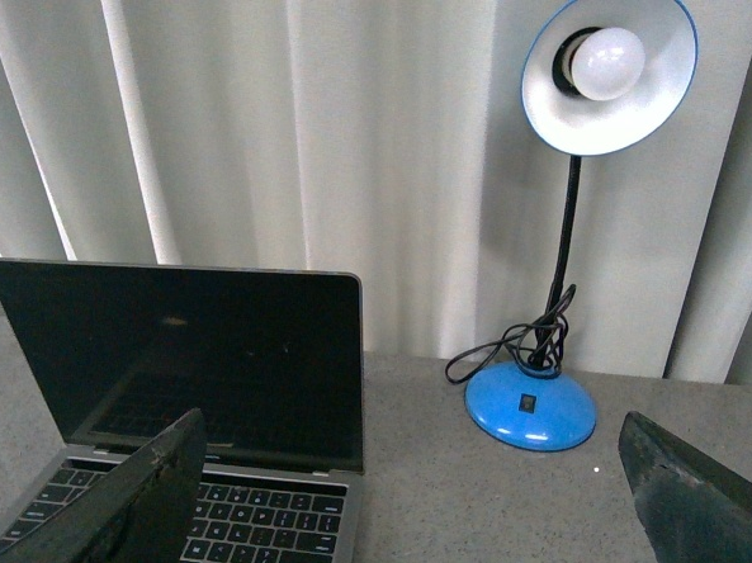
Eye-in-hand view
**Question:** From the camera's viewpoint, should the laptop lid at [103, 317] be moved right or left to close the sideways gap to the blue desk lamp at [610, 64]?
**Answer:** Right.

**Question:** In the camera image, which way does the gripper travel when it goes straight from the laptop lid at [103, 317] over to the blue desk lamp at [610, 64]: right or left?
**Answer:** Right.

